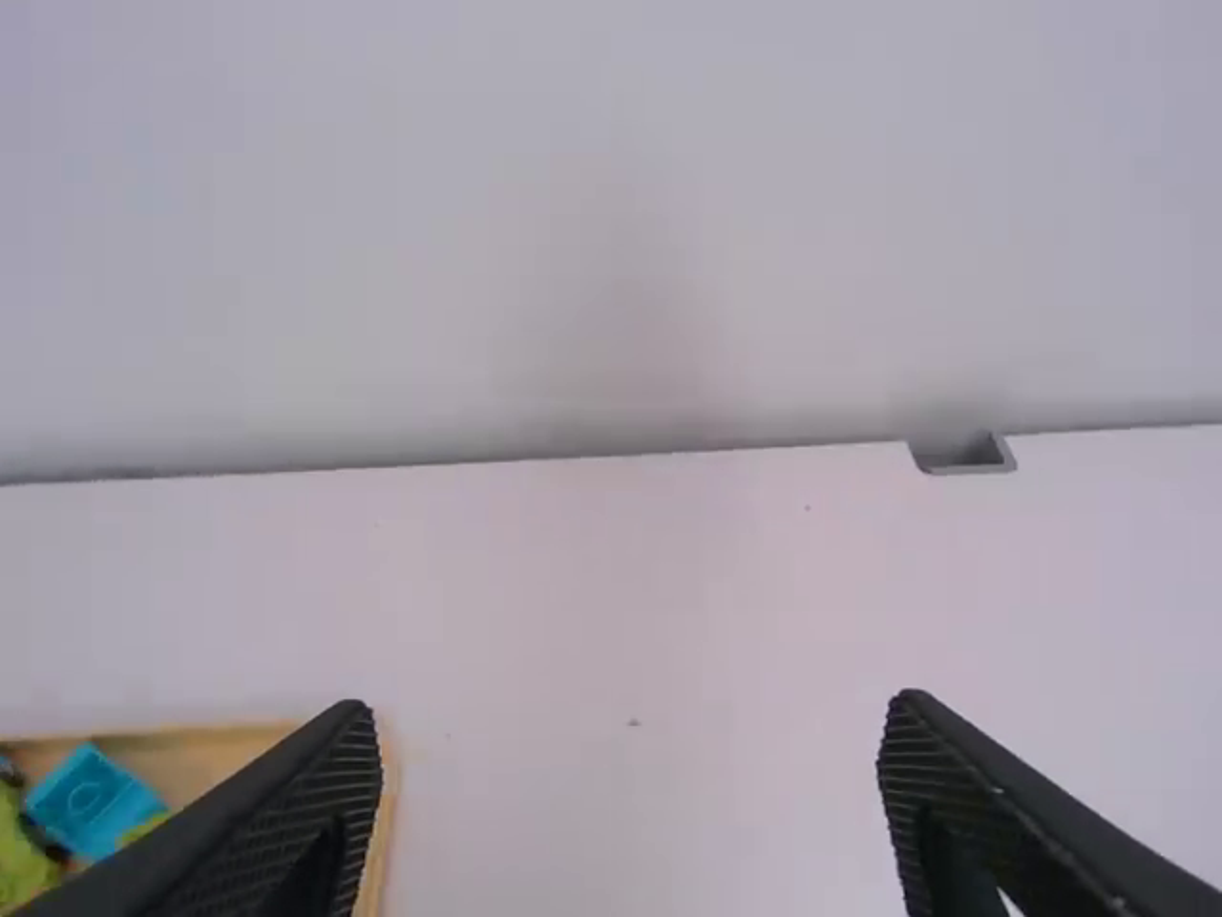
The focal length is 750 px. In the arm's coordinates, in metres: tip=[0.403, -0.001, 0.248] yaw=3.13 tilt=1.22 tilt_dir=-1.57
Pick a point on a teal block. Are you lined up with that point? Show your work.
Teal block: at (88, 799)
Going straight down, the gripper lands: below the picture
Error right in the picture ≈ -0.250 m
Error up in the picture ≈ 0.082 m
Picture right, in the arm's axes = (cos(yaw), sin(yaw)) = (cos(3.13), sin(3.13)) = (-1.000, 0.012)
Picture up, in the arm's axes = (-sin(yaw), cos(yaw)) = (-0.012, -1.000)
Move = error right × picture right + error up × picture up = -0.250 × (-1.000, 0.012) + 0.082 × (-0.012, -1.000) = (0.249, -0.085) m
Goal = tip + move = (0.403, -0.001) + (0.249, -0.085) = (0.652, -0.086) m
Distance to move = √(0.249² + (-0.085)²) = 0.263 m
Lined up (within 0.02 m)? 0.263 ≥ 0.02, so no
